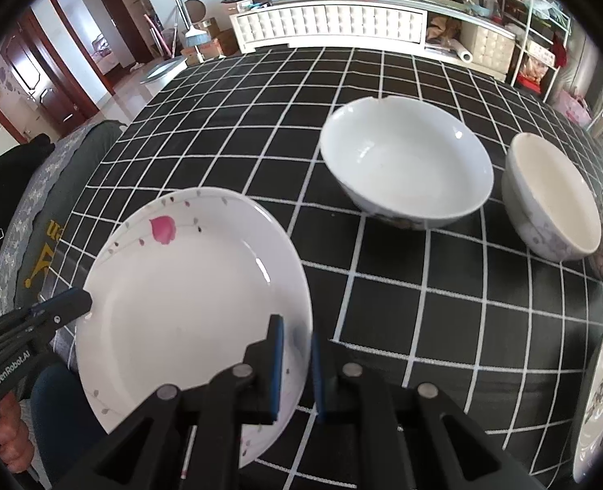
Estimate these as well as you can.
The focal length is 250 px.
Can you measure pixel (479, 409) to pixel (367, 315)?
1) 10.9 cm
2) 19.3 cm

1)

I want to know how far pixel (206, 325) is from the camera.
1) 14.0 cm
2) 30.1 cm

1)

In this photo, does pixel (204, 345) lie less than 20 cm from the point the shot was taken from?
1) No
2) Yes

2)

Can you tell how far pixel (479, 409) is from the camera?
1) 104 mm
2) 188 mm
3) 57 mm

1)

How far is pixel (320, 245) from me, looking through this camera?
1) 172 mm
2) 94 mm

1)

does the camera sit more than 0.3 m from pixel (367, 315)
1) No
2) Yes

1)

